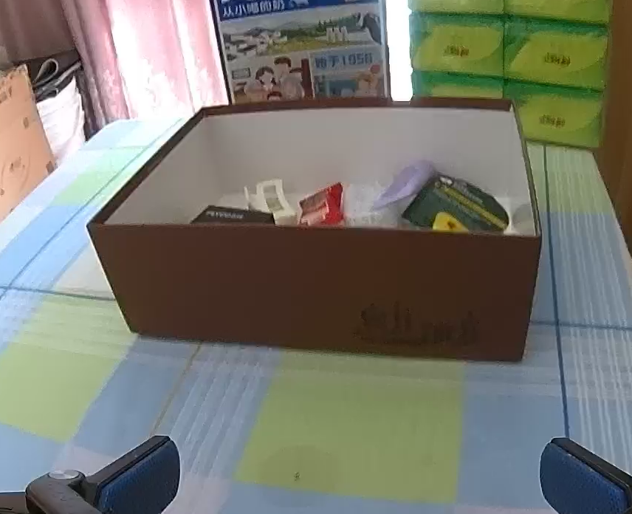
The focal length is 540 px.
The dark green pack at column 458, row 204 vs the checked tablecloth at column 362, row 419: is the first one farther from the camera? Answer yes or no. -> yes
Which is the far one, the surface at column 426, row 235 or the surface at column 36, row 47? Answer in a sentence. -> The surface at column 36, row 47 is further.
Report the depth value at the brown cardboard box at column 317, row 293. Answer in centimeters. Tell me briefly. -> Around 39.1 cm.
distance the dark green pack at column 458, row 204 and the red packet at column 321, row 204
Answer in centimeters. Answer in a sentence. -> It comes to 13.5 cm.
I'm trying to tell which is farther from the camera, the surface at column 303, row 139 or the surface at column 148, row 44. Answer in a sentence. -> The surface at column 148, row 44, it's more distant.
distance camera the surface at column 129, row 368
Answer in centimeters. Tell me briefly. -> About 44.1 cm from the camera.
